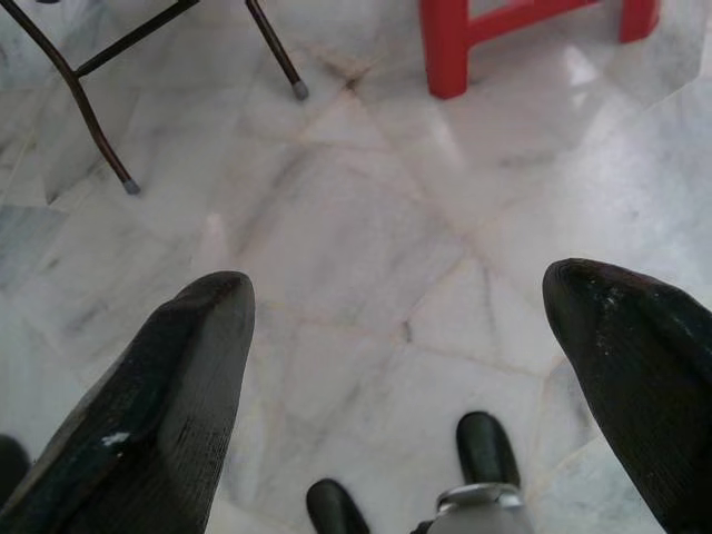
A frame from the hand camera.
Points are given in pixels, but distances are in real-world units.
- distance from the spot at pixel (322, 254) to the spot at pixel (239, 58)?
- 46.7 cm
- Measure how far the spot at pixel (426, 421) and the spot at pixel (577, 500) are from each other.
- 20.7 cm
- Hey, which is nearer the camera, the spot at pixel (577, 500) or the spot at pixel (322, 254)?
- the spot at pixel (577, 500)
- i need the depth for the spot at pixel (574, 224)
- 64.9 cm
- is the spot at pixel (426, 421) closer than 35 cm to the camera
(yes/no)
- no
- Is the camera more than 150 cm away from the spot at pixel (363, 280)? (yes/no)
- no
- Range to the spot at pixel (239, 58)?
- 91.2 cm
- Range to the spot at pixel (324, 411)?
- 69.4 cm
